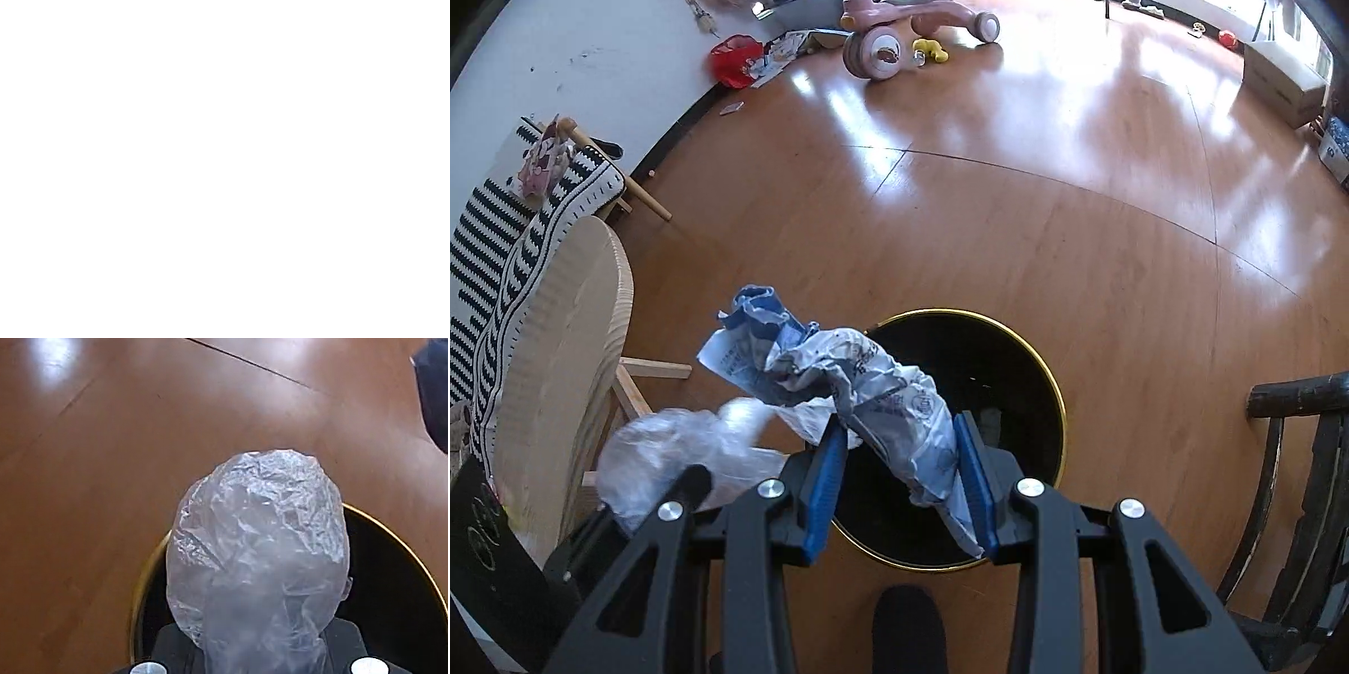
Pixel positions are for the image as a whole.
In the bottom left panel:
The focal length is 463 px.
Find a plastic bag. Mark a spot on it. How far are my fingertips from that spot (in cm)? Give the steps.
Where the fingertips would meet: at (252, 590), depth ≈ 13.1 cm
Plastic bag: at (258, 562), depth ≈ 8.3 cm
Forward = object depth − fingertip depth = 8.3 − 13.1 = -4.8 cm
Right of the fingertips ≈ 0.1 cm
Down from the fingertips ≈ -1.8 cm
Total distance = √(forward² + right² + down²) = √((-4.8)² + 0.1² + (-1.8)²) = 5.1 cm
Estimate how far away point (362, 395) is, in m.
0.926
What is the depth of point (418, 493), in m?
0.788
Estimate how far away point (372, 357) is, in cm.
103.7
